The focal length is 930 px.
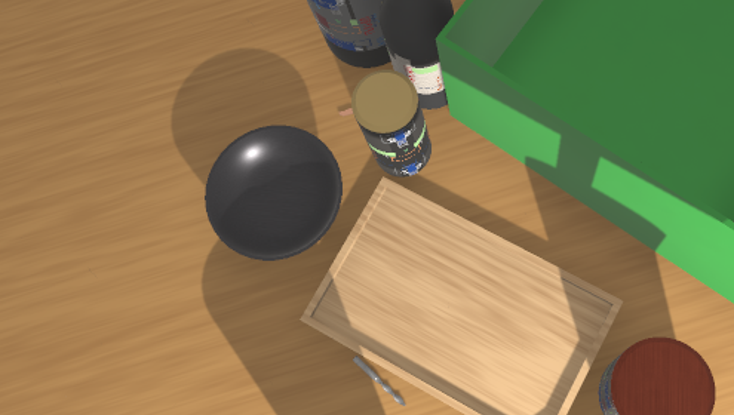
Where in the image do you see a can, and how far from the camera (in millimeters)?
(392,122), 716 millimeters

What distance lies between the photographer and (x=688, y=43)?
0.830m

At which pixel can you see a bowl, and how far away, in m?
(273, 193), 0.855 m

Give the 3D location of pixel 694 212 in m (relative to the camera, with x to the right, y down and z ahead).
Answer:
(0.231, 0.004, 0.642)

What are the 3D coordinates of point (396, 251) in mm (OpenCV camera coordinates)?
(27, 39, 825)

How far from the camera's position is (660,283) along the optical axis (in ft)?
2.577

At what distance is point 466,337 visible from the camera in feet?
2.616

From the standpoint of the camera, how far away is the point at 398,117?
71.6 cm

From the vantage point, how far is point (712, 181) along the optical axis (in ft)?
2.614

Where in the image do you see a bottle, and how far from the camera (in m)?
(414, 20), 0.697 m

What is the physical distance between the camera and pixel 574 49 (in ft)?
2.774

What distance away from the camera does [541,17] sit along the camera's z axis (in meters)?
0.858

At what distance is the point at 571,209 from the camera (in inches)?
32.00
